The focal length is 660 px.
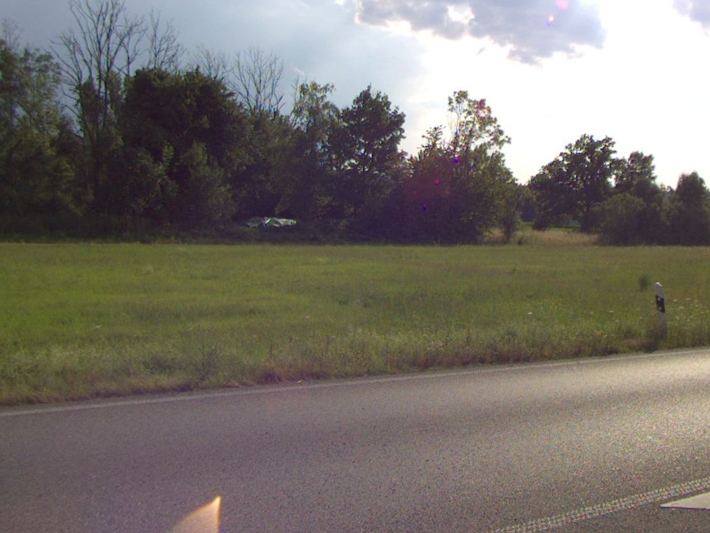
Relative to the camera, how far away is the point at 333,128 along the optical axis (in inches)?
2292

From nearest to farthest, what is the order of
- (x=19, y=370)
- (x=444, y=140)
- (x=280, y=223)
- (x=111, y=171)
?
(x=19, y=370) < (x=111, y=171) < (x=280, y=223) < (x=444, y=140)

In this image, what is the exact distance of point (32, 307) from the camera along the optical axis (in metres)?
12.8

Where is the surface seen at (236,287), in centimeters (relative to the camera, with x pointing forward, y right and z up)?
(1803, -318, -52)

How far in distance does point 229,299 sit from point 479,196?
1924 inches

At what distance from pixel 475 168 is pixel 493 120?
15.2ft

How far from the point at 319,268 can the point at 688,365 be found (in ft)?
56.7

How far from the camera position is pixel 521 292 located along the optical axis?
688 inches

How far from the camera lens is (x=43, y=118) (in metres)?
40.7

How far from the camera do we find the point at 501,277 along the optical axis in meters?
21.3

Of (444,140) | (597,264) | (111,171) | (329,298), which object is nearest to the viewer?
(329,298)

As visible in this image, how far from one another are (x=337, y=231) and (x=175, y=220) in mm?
12015

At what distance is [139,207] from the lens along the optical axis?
145 feet

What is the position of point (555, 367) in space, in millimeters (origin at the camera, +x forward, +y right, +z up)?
(8052, 2469, -1199)

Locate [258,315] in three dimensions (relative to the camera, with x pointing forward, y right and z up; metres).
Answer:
(12.47, -1.78, -0.88)

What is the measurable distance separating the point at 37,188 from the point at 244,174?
21.3m

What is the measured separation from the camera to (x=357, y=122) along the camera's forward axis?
58.3 m

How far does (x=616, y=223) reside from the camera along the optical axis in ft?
236

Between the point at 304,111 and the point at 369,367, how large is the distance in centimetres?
5066

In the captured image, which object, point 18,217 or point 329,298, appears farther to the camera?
point 18,217

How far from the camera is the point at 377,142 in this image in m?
58.8

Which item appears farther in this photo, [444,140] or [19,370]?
[444,140]

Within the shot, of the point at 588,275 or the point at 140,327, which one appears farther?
the point at 588,275
